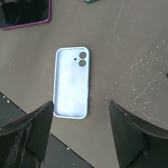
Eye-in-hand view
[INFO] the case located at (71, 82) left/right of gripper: left
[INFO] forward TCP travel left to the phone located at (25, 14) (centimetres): 27
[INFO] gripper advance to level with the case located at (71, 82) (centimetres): 12
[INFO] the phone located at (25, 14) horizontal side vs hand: left
